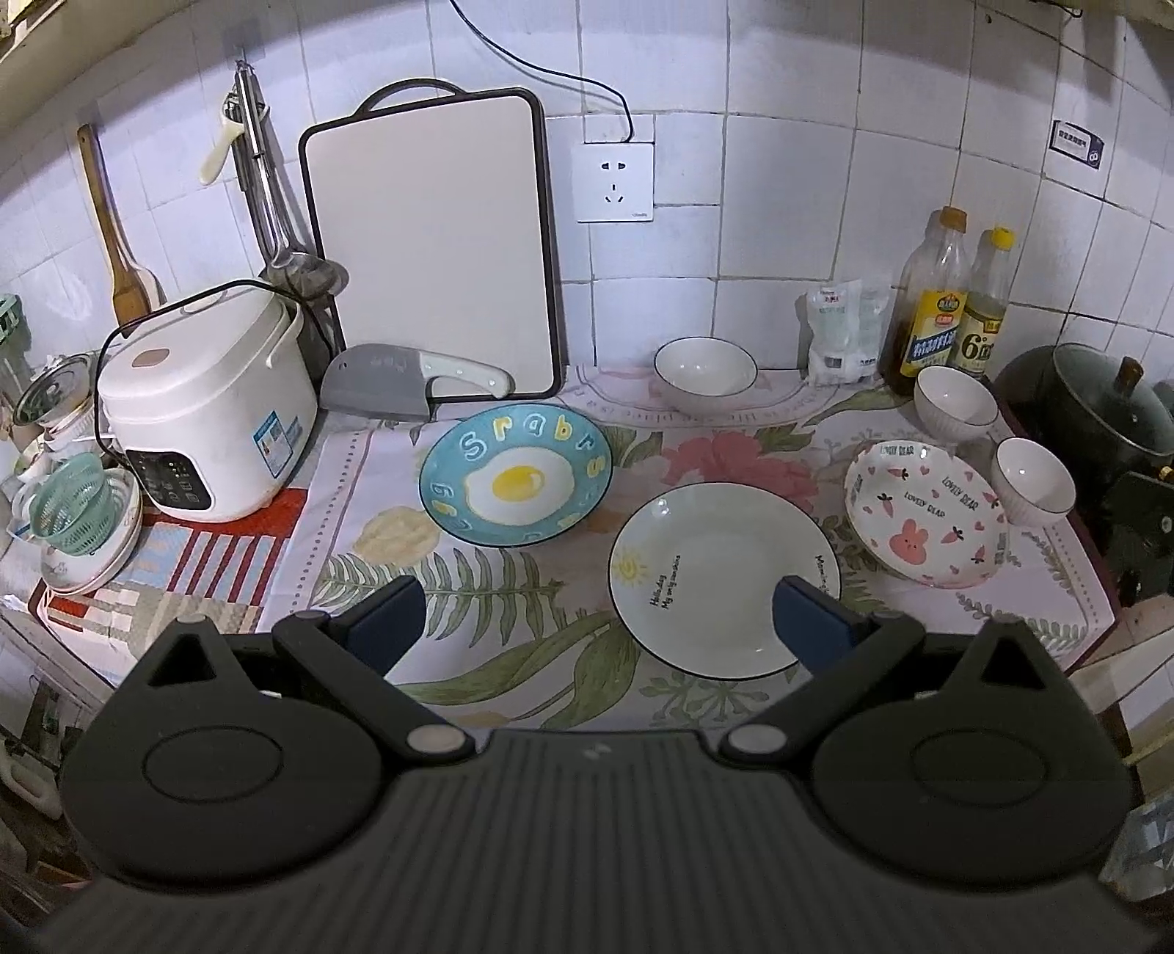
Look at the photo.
Prompt: Does dragging the cleaver leftward take it away from the middle of the image?
Response: yes

Prompt: Which side, right or left, should the arm veer to deliberately nudge the cleaver?
Response: left

